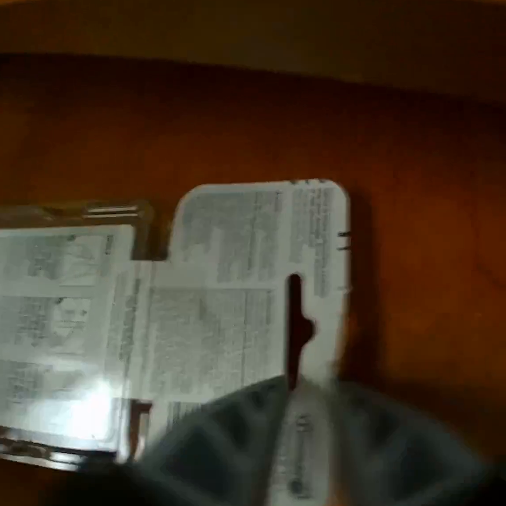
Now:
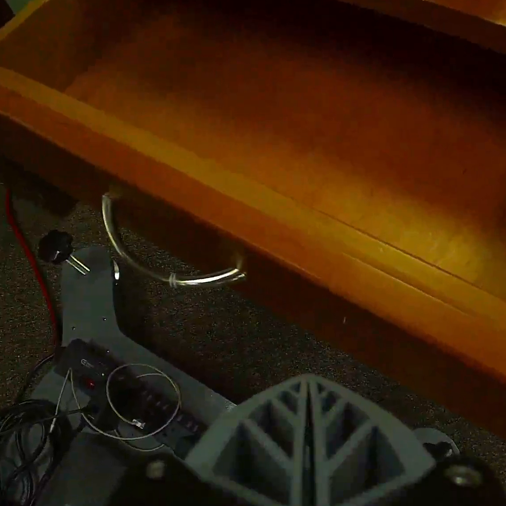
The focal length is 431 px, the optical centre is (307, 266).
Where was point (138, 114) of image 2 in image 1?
out of view
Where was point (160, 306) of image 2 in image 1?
hidden
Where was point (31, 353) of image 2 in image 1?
hidden
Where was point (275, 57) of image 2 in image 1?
[139, 134]
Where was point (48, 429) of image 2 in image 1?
out of view
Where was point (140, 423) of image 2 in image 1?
out of view
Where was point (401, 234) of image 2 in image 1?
out of view
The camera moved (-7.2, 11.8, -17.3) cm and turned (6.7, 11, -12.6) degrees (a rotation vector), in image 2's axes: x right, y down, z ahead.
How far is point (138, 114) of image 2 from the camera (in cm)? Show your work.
In image 1: out of view, so can't triangulate
Depth by eye ≈ 34.0 cm
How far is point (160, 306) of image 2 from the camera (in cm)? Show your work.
In image 1: hidden, so can't triangulate
Depth by eye ≈ 81.9 cm
